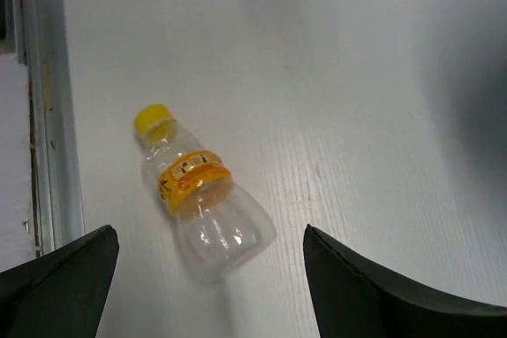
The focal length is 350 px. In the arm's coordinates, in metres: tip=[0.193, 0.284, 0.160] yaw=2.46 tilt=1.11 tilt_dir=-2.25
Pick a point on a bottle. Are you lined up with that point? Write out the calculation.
Bottle: at (223, 226)
Spot straight below the gripper: (215, 252)
Offset right in the image ≈ 0.005 m
Offset up in the image ≈ 0.021 m
Image right, in the arm's axes = (cos(yaw), sin(yaw)) = (cos(2.46), sin(2.46)) = (-0.777, 0.630)
Image up, in the arm's axes = (-sin(yaw), cos(yaw)) = (-0.630, -0.777)
Move = offset right * image right + offset up * image up = 0.005 * (-0.777, 0.630) + 0.021 * (-0.630, -0.777) = (-0.017, -0.013) m
Goal = tip + move = (0.193, 0.284) + (-0.017, -0.013) = (0.176, 0.271) m
Distance to move = sqrt((-0.017)^2 + (-0.013)^2) = 0.021 m
Lined up (within 0.02 m)? 0.021 >= 0.02, so no
